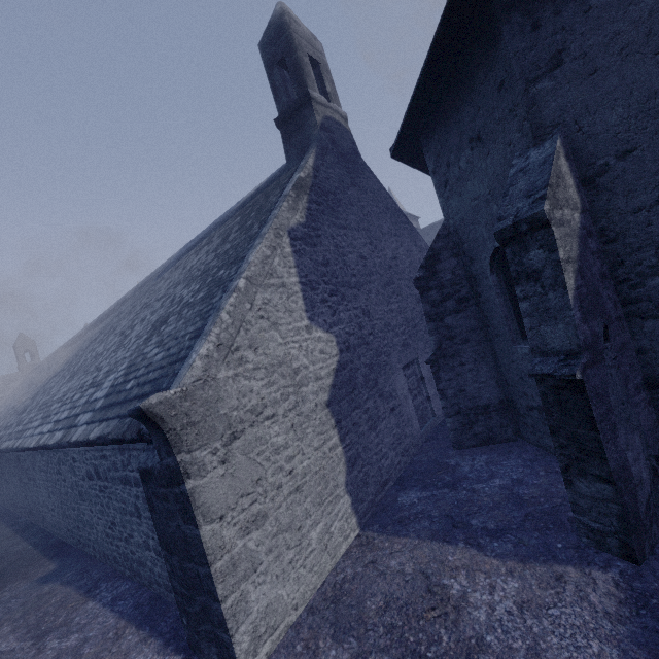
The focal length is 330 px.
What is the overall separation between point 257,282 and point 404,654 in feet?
16.1

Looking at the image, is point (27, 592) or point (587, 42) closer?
point (587, 42)

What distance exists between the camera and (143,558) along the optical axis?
5.79 metres

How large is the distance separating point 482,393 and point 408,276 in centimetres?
446

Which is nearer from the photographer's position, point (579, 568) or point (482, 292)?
point (579, 568)

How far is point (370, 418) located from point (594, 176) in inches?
209

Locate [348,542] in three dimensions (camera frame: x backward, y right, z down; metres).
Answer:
(-5.45, 0.32, 3.52)

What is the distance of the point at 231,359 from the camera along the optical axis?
4.46m

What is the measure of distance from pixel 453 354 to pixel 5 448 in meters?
15.4

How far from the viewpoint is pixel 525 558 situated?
164 inches

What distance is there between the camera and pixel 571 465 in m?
4.04

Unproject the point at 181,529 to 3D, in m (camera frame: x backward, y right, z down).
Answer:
(-3.84, -1.72, 2.34)

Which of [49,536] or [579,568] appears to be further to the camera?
[49,536]

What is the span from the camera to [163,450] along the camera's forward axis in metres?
3.75

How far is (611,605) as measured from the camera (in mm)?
3307

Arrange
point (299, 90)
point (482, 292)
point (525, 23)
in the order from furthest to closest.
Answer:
point (299, 90), point (482, 292), point (525, 23)

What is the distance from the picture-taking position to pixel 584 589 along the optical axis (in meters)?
3.55

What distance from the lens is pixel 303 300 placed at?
6.07 metres

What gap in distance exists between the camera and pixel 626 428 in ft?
12.8

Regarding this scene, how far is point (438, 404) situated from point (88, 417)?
891 cm

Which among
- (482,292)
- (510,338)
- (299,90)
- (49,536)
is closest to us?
(510,338)

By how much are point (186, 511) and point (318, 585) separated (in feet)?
7.90

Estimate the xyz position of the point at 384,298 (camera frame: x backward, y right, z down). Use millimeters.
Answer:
(-9000, 1505, -858)
